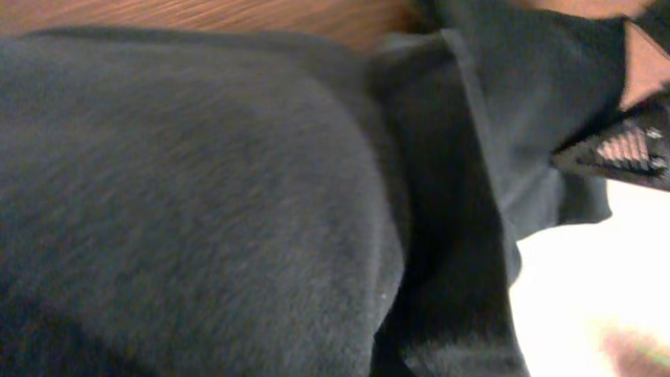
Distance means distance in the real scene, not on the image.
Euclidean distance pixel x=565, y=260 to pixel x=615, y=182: 92 mm
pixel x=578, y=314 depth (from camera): 314 mm
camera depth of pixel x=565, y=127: 265 mm
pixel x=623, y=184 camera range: 323 mm
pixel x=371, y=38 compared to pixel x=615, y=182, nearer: pixel x=371, y=38
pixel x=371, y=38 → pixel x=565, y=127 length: 170 mm
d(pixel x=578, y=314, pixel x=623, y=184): 132 mm
